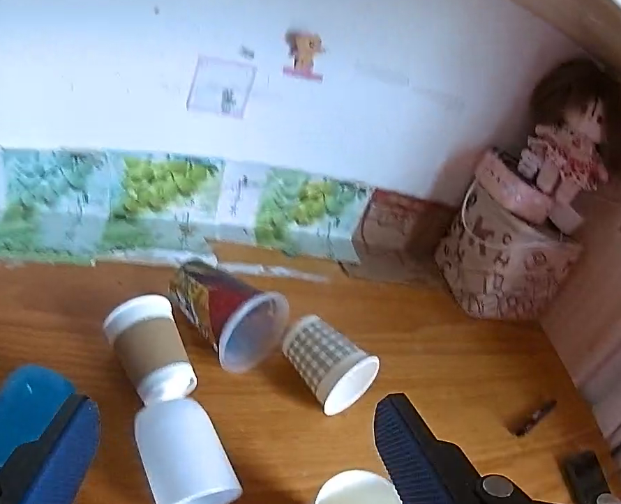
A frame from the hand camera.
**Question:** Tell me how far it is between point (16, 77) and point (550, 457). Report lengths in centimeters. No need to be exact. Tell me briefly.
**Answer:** Straight line: 83 cm.

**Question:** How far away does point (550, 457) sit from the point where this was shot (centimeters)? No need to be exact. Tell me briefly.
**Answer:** Roughly 46 cm.

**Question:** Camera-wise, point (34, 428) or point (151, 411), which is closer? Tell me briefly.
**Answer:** Point (34, 428).

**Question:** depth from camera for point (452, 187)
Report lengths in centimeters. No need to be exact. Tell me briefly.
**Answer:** 66 cm.

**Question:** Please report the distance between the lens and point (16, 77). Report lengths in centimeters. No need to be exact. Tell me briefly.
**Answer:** About 40 cm from the camera.

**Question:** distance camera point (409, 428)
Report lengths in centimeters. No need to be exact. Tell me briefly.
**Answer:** About 10 cm.

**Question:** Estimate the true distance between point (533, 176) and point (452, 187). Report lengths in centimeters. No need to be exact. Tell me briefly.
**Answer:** Roughly 14 cm.

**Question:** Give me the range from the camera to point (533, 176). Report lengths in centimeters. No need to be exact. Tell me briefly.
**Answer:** About 57 cm from the camera.

